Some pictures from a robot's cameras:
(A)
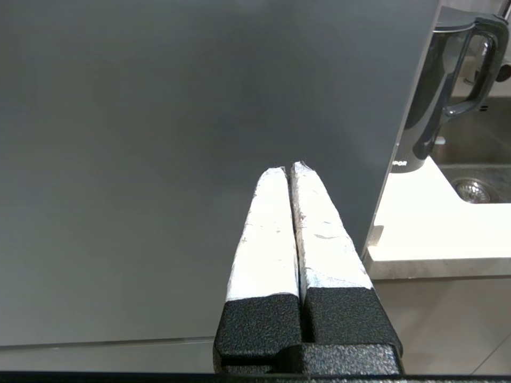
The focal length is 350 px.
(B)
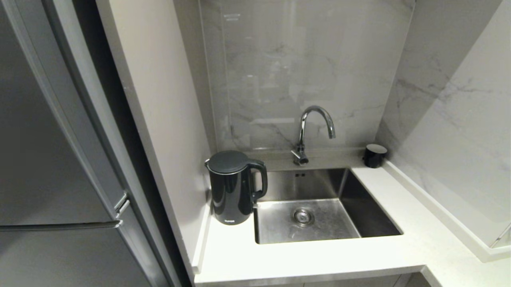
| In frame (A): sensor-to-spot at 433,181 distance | 22 inches |
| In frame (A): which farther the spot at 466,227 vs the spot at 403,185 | the spot at 403,185 |
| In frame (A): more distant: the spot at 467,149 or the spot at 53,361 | the spot at 467,149 |
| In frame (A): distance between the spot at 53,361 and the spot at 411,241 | 19 inches |
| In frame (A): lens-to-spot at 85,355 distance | 17 inches |
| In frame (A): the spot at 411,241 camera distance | 18 inches |
